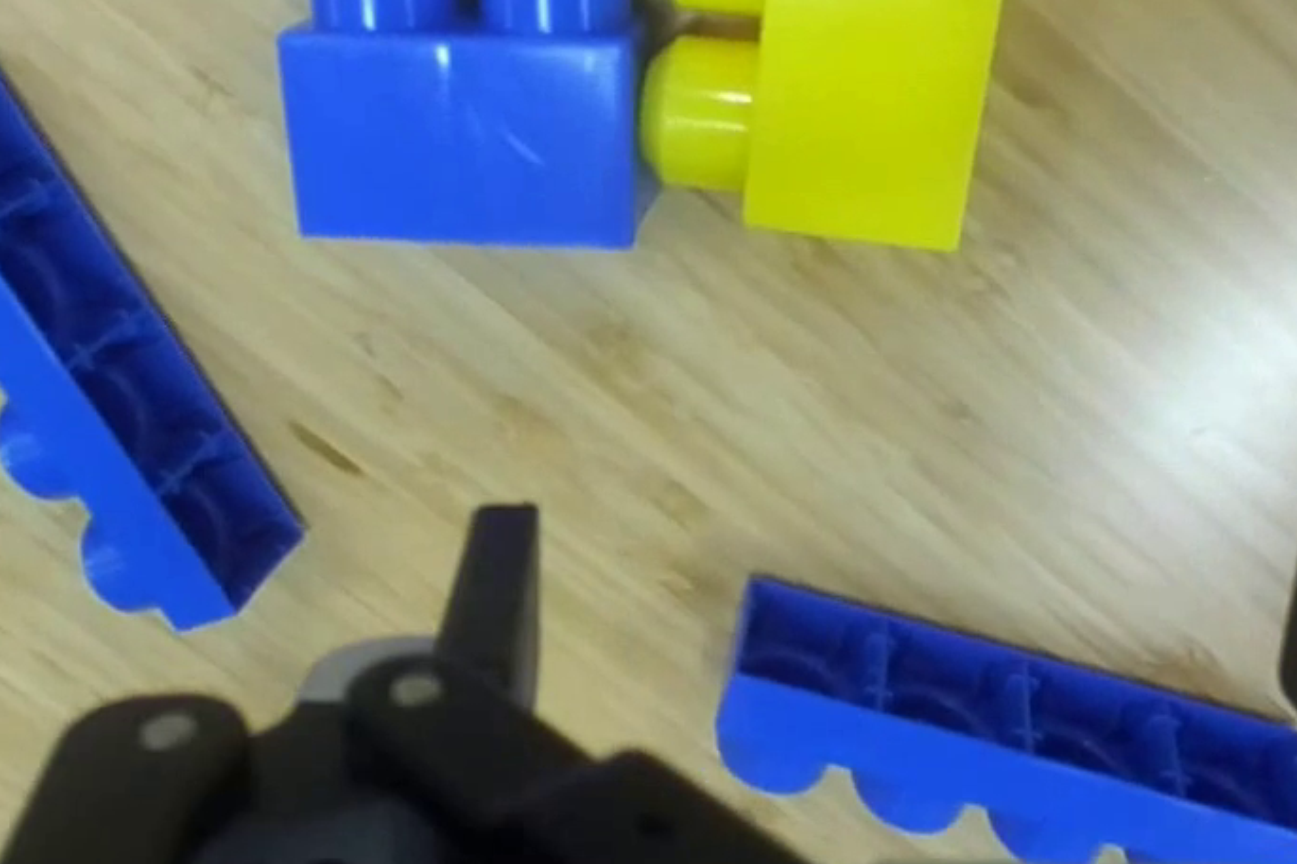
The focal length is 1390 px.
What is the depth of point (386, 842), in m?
0.111
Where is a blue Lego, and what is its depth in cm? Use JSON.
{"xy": [460, 112], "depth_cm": 24.4}
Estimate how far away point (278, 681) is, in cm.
35.4
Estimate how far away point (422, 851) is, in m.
0.110
